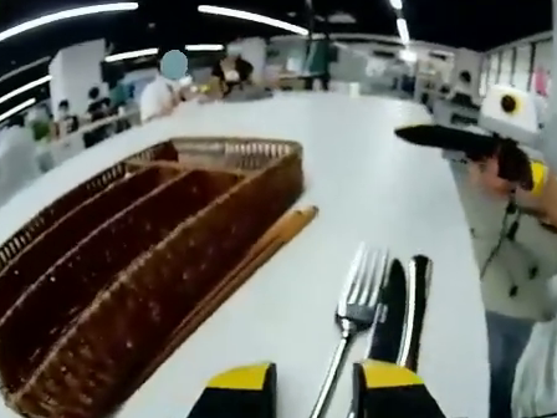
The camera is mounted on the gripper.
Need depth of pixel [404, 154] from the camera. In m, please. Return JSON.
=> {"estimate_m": 0.425}
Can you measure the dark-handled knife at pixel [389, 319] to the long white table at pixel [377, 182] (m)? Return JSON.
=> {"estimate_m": 0.212}
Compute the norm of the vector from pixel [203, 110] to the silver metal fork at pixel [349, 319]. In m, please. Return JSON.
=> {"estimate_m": 1.170}
